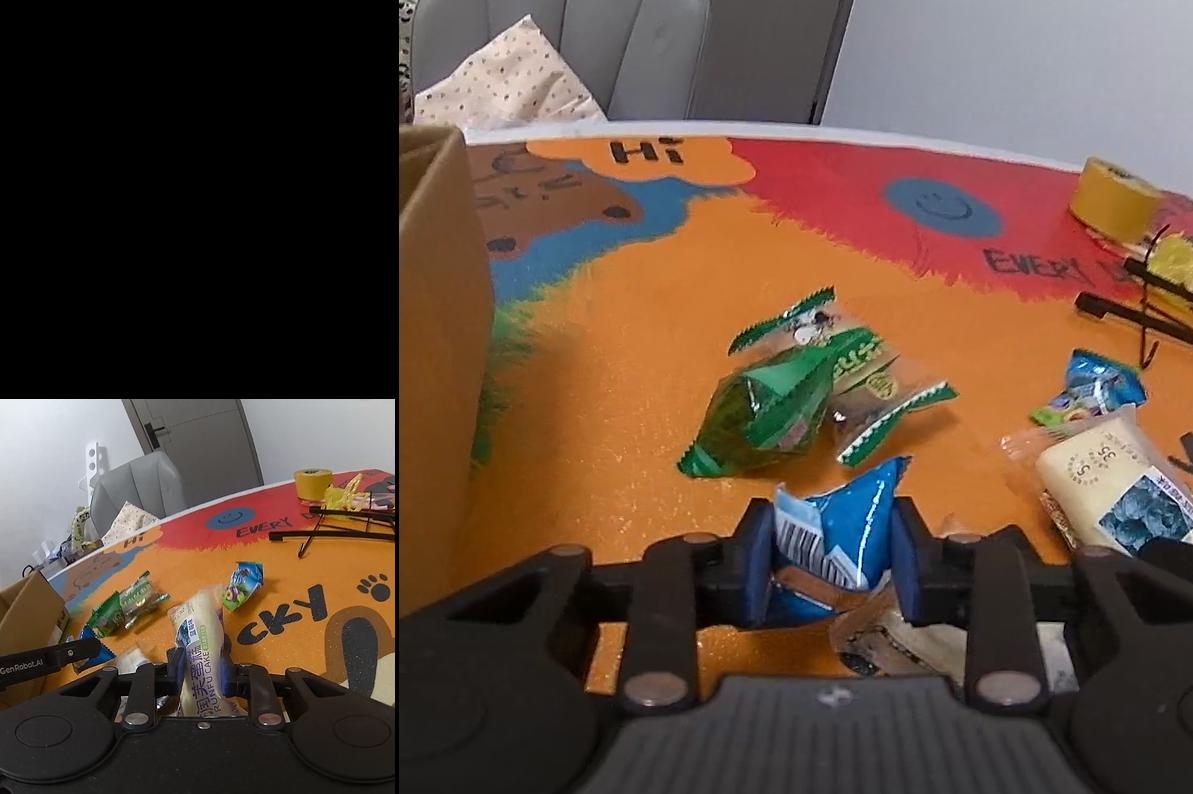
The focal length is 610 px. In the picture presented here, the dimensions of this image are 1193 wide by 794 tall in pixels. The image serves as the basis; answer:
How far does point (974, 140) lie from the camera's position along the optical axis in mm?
1237

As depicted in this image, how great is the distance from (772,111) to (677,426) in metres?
1.946

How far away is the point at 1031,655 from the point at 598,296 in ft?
0.855

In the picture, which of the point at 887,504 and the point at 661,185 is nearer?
the point at 887,504

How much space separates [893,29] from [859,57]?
0.211m

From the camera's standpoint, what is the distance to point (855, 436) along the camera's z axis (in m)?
0.229

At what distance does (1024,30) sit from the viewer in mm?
1022

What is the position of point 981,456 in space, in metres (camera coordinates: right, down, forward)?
(0.081, 0.026, 0.255)

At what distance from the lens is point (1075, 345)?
0.336 m

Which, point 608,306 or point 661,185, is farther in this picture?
point 661,185

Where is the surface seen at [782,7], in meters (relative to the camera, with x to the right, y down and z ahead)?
(-0.062, -1.231, 1.633)

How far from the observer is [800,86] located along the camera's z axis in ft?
6.116

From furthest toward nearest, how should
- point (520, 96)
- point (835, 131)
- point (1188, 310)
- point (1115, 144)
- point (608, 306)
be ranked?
1. point (1115, 144)
2. point (520, 96)
3. point (835, 131)
4. point (1188, 310)
5. point (608, 306)

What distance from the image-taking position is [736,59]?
5.663 feet

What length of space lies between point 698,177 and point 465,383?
26.0 cm

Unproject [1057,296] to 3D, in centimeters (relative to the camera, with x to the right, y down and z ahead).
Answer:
(17.4, -6.7, 37.4)

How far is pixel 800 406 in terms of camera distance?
0.204 meters

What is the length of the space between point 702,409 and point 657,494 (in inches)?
1.82

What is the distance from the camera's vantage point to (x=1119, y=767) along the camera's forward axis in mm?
44

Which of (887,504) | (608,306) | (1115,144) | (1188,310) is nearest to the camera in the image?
(887,504)

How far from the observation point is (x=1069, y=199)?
0.519 m

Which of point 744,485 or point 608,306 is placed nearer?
point 744,485

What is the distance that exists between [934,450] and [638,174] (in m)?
0.267
